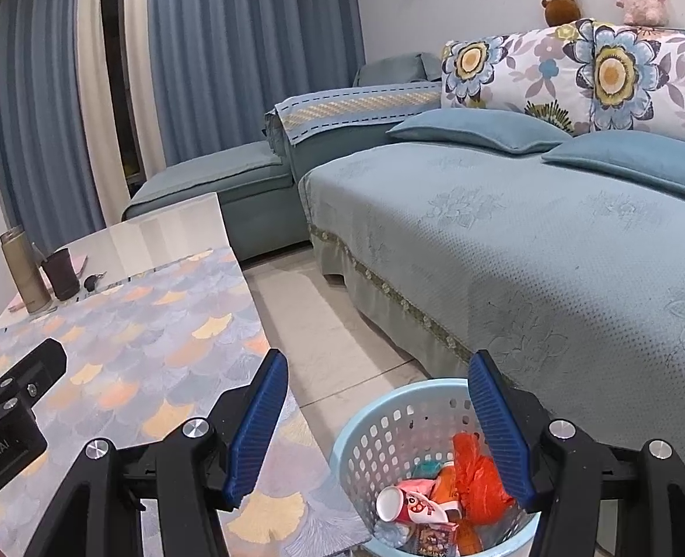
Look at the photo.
In three-dimensional space, how far apart are the surface at <663, 303> and the surface at <314, 37>? Tell me briefly.
It comes to 8.5 ft.
Depth reading at the surface at <663, 303>? Tell me briefly.
Its depth is about 0.9 ft.
camera to the surface at <163, 59> distance pls
Tell me briefly.
Somewhere near 6.0 ft.
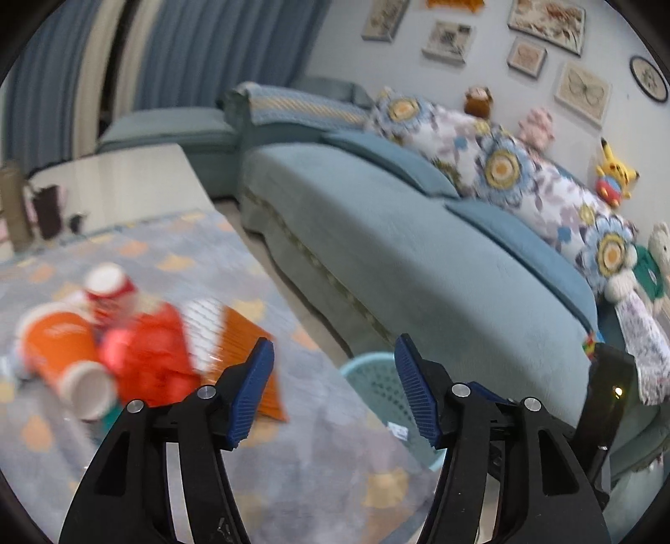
In three-dimensional space, how far apart are the surface at <450, 298> and the surface at <226, 70>? Tell me briefly.
It comes to 7.5 ft.
Depth reading at the surface at <450, 298>? Tell me briefly.
Its depth is about 1.6 ft.
camera to the surface at <226, 70> distance pls
Tell me briefly.
Somewhere near 4.8 ft.
